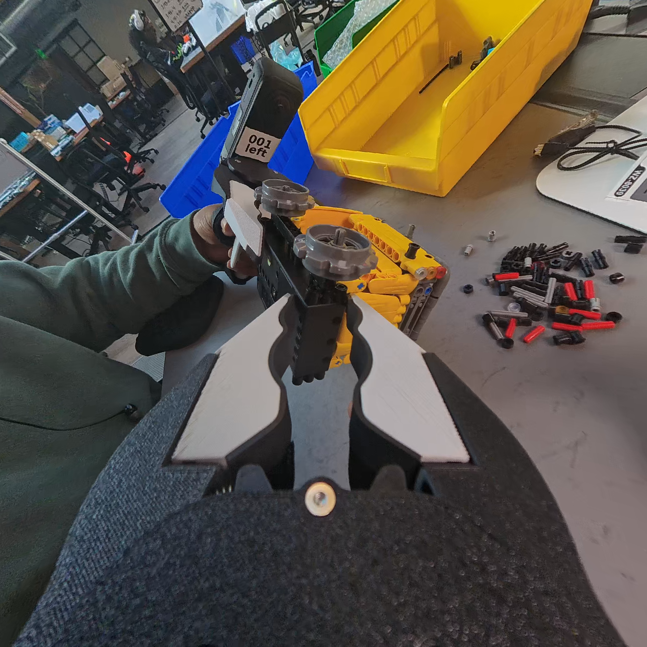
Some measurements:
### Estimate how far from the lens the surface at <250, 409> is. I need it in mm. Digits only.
74

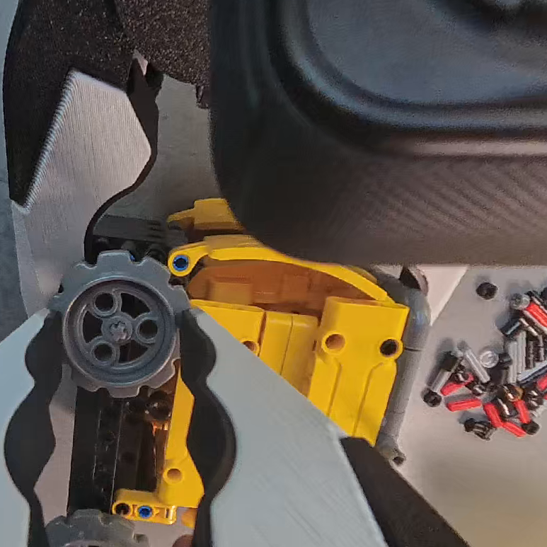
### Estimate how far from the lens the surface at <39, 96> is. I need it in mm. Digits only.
125

